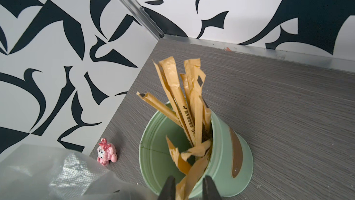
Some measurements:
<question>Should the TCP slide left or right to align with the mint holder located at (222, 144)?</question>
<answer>right</answer>
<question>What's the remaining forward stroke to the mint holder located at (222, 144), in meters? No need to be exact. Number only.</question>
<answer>0.07</answer>
